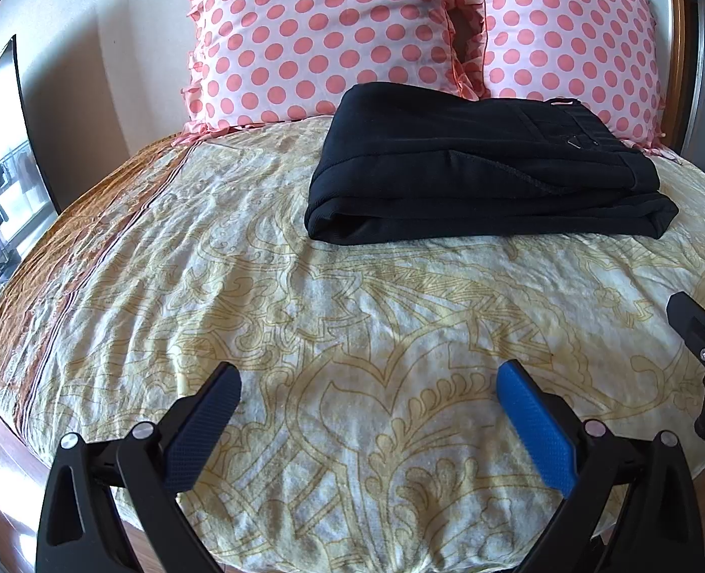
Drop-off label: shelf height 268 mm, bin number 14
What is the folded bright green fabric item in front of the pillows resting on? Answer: It's black, not green, and rests on the bed.
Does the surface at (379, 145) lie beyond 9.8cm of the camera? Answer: Yes
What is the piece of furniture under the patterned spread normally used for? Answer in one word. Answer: Sleeping
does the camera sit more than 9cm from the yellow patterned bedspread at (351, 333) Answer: Yes
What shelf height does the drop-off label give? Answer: 268 mm
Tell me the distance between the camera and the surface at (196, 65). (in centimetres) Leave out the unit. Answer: 41.2
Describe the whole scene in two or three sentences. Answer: A folded black cloth item, which looks like a garment, lies on a bed covered with a pale spread in a yellow swirling pattern. Two pink and white polka-dot pillows with ruffled edges rest behind it. Black gripper fingers with blue pads reach in from the bottom of the view.
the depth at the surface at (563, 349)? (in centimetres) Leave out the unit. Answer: 11.4
